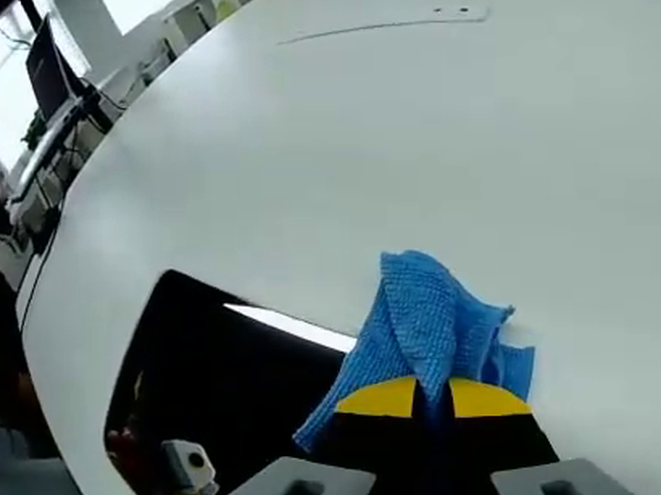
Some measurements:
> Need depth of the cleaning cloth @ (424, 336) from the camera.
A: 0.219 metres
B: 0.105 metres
B
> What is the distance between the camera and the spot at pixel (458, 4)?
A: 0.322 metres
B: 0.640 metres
A
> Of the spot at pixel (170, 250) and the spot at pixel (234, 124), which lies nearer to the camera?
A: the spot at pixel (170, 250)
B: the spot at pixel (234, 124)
A
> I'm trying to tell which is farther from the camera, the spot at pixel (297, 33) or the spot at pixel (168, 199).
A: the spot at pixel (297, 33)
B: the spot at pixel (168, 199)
A
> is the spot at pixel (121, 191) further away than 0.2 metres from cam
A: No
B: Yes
B
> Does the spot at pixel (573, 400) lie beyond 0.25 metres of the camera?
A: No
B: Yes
A
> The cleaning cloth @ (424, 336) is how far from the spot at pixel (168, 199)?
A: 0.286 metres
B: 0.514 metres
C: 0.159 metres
A
